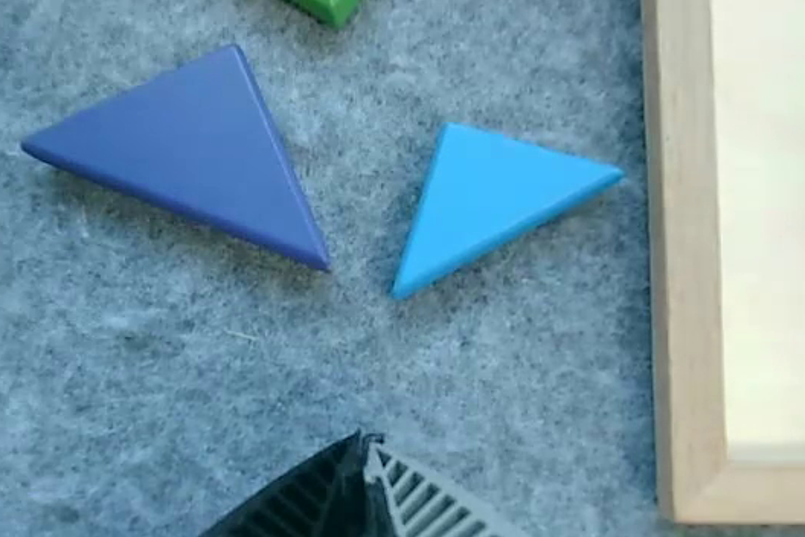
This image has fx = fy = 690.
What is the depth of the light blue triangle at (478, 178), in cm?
12.7
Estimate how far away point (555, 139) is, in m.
0.135
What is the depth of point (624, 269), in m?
0.132
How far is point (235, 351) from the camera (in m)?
0.136
